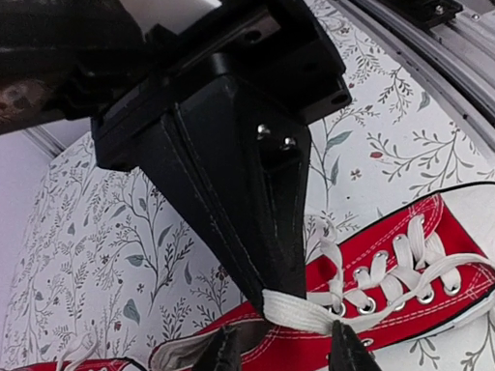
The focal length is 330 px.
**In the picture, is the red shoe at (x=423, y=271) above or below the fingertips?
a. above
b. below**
a

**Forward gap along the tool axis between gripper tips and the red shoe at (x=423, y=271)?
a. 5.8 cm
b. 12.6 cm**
a

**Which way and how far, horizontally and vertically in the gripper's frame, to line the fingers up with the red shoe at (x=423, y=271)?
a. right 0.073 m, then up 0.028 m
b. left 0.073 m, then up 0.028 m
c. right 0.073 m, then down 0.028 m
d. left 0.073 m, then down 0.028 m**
c

